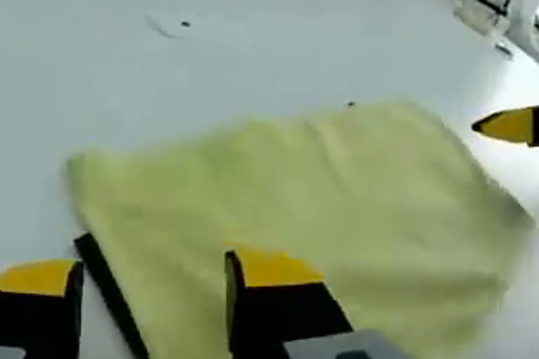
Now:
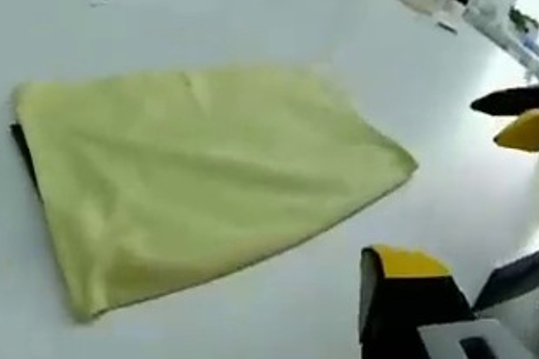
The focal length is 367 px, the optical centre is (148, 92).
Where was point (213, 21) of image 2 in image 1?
[334, 69]
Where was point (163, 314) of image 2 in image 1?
out of view
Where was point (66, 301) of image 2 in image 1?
out of view
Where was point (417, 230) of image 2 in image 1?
out of view
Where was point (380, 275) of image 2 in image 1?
on the gripper
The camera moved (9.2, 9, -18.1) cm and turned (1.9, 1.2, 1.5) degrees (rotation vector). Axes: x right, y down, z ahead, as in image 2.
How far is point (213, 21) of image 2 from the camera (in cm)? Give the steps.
Match in image 1: (334, 69)
Lens distortion: too large to triangulate
Estimated depth: about 54.2 cm
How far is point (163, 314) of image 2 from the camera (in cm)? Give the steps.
Match in image 1: out of view, so can't triangulate
Estimated depth: about 18.4 cm
